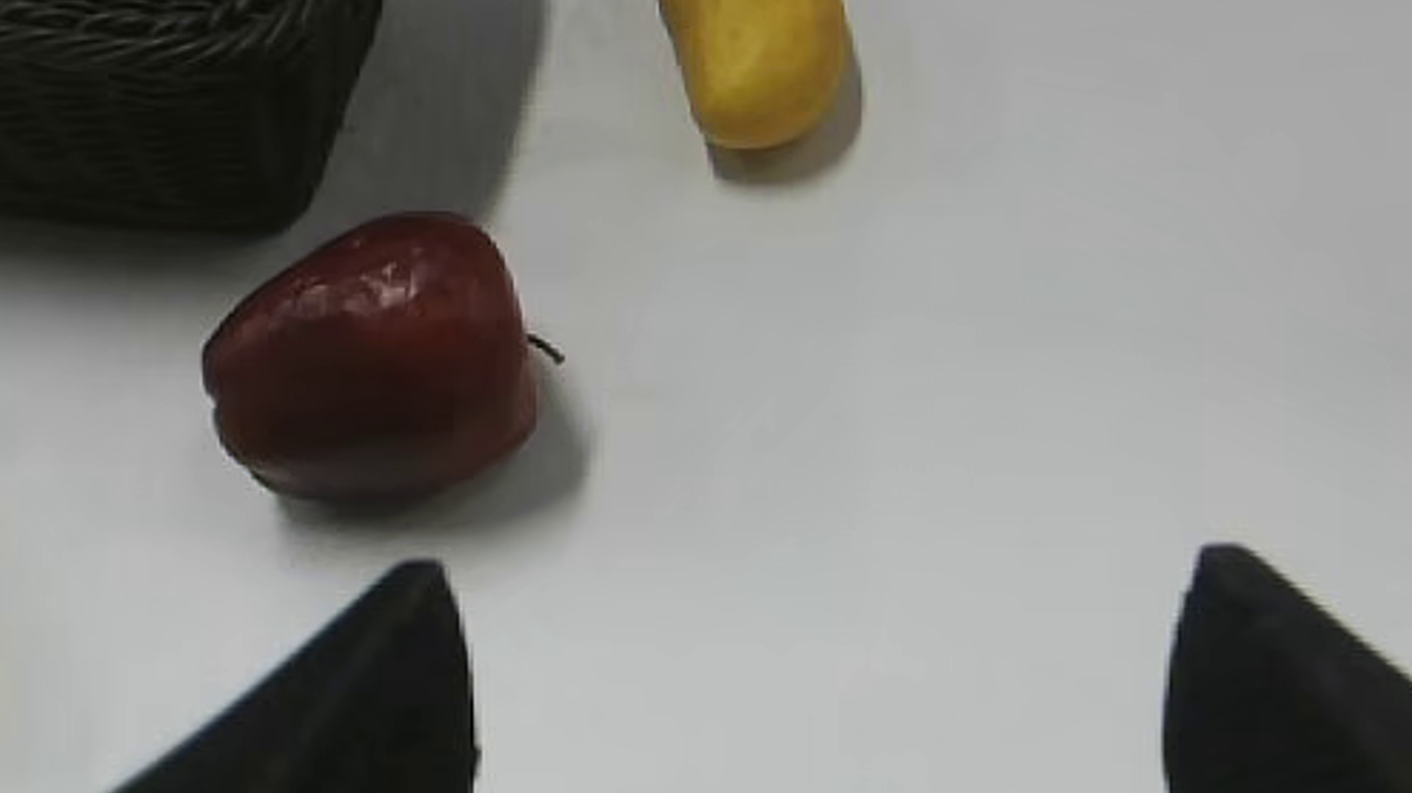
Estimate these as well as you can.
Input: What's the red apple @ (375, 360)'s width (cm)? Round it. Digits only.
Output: 8
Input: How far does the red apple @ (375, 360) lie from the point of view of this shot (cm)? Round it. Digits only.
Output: 33
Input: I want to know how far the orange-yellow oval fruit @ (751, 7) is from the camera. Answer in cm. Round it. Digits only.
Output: 44
